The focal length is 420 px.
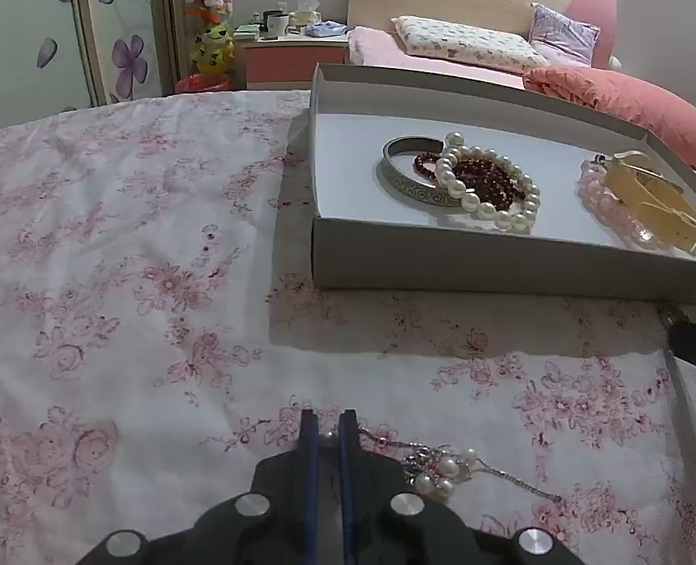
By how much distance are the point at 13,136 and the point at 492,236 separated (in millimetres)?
423

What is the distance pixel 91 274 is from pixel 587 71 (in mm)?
1442

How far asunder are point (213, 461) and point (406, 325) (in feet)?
0.284

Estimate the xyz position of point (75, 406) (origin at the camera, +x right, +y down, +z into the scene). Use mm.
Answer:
(-96, 42, 119)

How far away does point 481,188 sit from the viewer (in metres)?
0.216

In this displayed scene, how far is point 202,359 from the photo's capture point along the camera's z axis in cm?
13.9

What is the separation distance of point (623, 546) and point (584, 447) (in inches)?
1.62

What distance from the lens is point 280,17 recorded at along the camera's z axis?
5.239 ft

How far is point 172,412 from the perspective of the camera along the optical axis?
123 millimetres

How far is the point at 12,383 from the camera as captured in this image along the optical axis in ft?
0.396

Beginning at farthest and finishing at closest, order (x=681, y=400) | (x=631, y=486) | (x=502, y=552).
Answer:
(x=681, y=400) → (x=631, y=486) → (x=502, y=552)

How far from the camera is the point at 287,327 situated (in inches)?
6.01

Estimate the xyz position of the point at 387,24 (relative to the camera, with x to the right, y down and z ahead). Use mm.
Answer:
(206, -1271, 1752)

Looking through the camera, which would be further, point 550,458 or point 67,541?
point 550,458

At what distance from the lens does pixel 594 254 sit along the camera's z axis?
0.155 meters

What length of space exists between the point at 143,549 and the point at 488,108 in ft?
1.145

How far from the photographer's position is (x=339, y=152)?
248 millimetres

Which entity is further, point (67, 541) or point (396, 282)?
point (396, 282)

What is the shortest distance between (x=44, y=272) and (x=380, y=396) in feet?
0.550

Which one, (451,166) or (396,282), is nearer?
(396,282)

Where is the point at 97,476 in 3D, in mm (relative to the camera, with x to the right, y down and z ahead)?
(-79, 60, 103)

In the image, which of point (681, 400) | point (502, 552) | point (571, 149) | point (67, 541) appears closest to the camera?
point (502, 552)

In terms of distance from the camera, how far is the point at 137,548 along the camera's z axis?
0.179 ft
